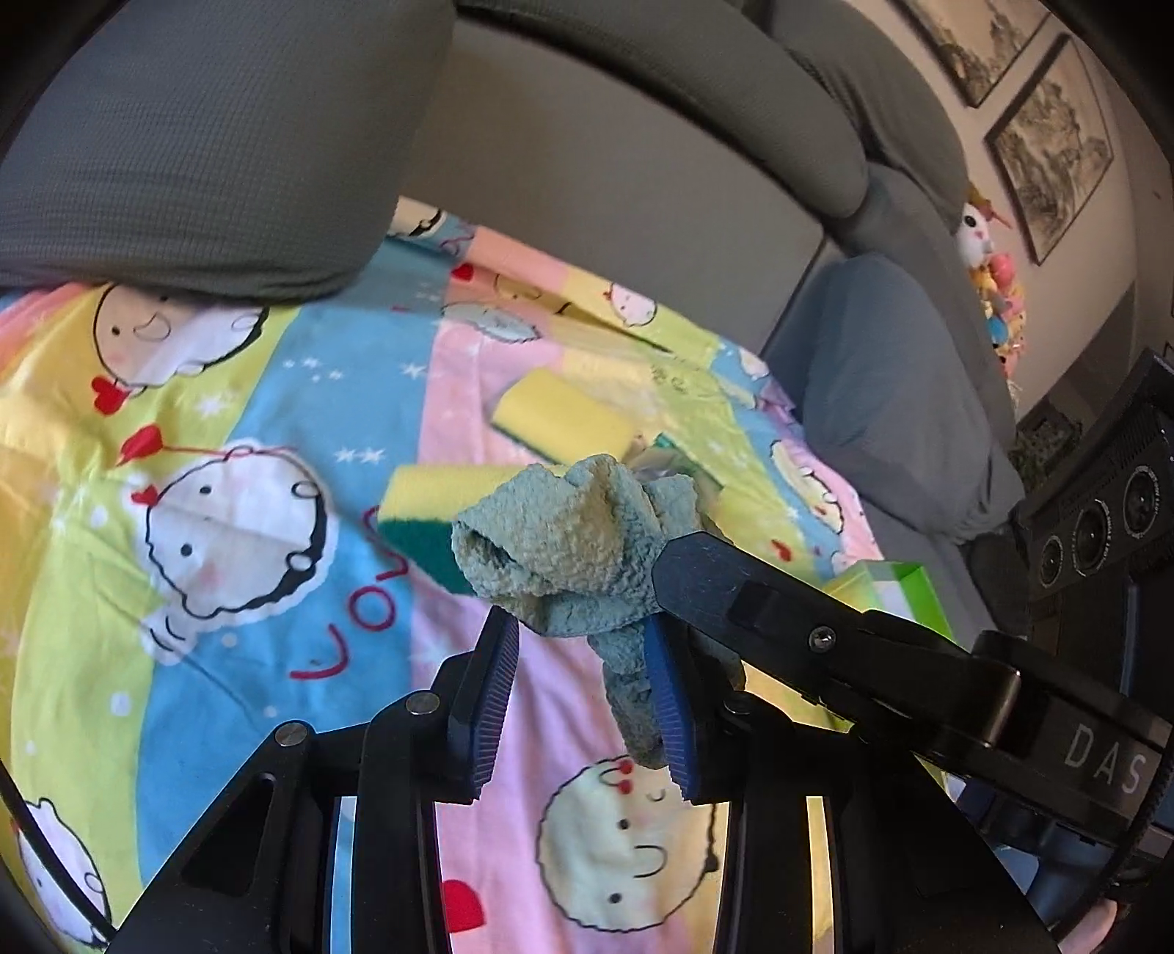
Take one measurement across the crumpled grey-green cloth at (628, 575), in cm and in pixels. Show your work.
Actual span ≈ 4.8 cm
Edges: (563, 638), (702, 505)
Span in pixels = √((702 - 563)² + (638 - 505)²) = 192 px
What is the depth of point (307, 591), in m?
0.176
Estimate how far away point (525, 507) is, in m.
0.100
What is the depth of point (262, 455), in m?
0.199
